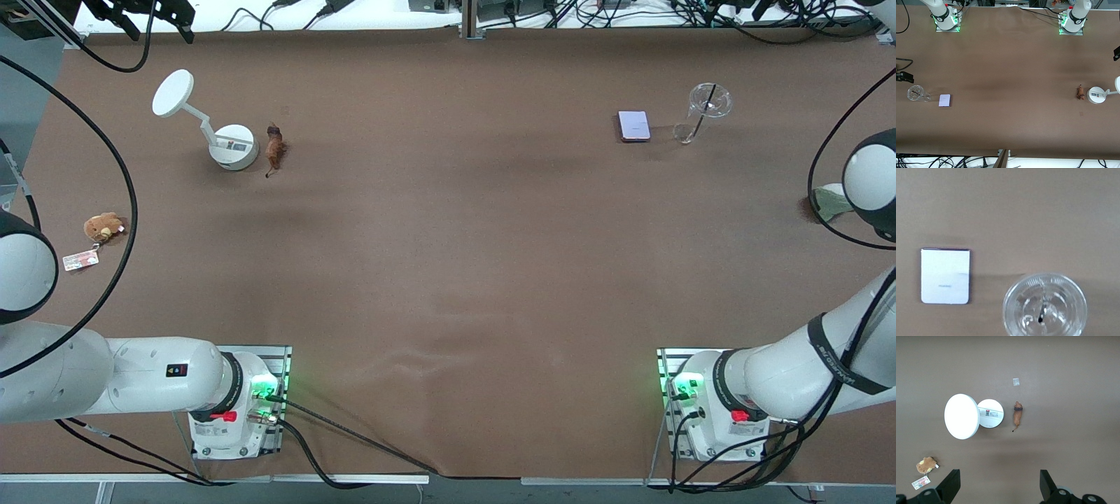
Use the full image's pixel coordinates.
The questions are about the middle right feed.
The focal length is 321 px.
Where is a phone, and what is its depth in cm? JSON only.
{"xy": [945, 276], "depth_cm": 50.3}
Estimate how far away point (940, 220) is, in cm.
49.8
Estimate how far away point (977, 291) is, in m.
0.519
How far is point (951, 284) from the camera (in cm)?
50.4
